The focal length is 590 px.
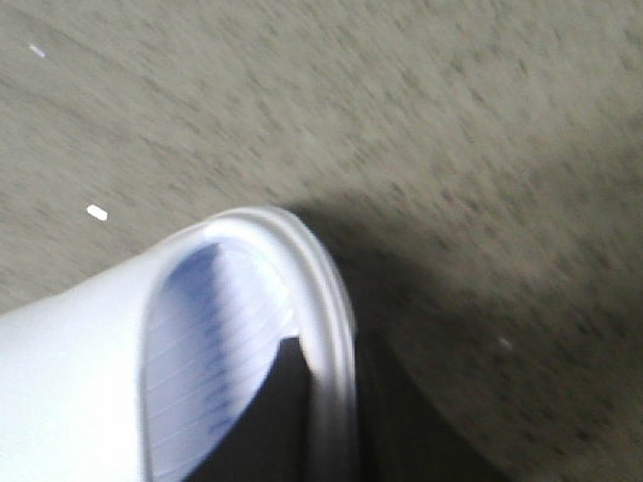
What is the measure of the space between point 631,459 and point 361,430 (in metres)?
0.078

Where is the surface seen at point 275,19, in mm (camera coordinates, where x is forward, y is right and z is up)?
(219, -17, 83)

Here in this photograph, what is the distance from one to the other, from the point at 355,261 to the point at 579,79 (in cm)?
7.8

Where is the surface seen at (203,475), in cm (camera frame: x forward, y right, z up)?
(7.2, -1.4, -2.8)

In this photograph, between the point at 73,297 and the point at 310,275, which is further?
the point at 73,297

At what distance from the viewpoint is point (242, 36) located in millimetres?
228

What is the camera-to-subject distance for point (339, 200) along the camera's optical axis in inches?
7.26

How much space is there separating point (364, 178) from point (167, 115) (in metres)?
0.106

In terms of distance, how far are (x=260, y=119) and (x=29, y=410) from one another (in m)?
0.117

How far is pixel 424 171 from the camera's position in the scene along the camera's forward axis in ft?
0.552

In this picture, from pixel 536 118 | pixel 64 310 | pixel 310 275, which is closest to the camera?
pixel 310 275

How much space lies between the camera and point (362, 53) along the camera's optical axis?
19.1cm

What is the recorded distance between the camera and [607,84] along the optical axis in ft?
0.470

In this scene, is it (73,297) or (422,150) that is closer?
(422,150)

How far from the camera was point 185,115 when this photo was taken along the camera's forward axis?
9.40 inches

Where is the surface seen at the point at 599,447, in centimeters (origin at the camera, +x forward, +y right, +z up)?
(13.0, 6.1, -4.5)

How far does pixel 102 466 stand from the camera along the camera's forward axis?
14.6cm

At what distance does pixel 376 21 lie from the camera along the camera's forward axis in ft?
0.623

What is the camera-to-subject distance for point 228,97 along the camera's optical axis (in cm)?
22.6

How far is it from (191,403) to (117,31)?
19.7 centimetres

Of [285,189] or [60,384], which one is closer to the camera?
[60,384]

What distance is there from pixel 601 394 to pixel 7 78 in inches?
13.47

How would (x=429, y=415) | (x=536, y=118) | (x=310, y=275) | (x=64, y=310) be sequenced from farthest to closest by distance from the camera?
1. (x=64, y=310)
2. (x=536, y=118)
3. (x=310, y=275)
4. (x=429, y=415)
